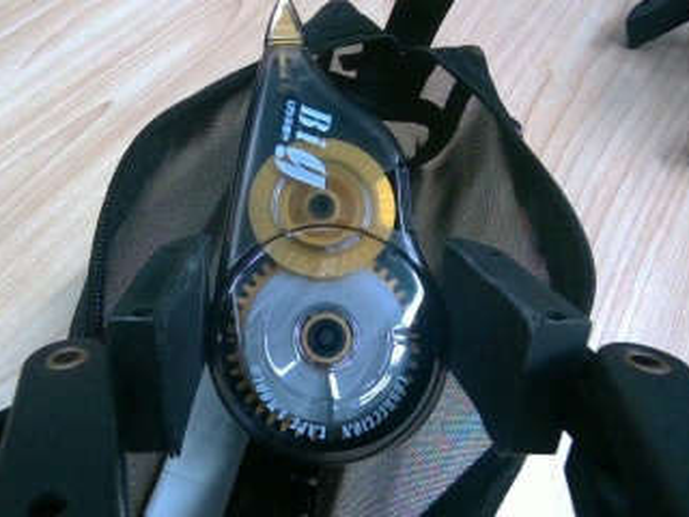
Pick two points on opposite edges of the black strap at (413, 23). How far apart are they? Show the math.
Actual size ≈ 1.7 cm
Edges: (388, 23), (440, 23)
Size in pixels = 440 − 388 = 52 px
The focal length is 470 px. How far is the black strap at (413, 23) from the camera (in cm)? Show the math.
Distance from the camera = focal length × actual size ÷ size in pixels = 470 × 1.7 ÷ 52 = 15.4 cm
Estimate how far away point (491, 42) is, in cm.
25.4
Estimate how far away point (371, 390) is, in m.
0.09
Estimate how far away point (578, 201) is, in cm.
20.5
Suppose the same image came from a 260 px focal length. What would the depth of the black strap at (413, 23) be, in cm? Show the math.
Distance from the camera = focal length × actual size ÷ size in pixels = 260 × 1.7 ÷ 52 = 8.5 cm
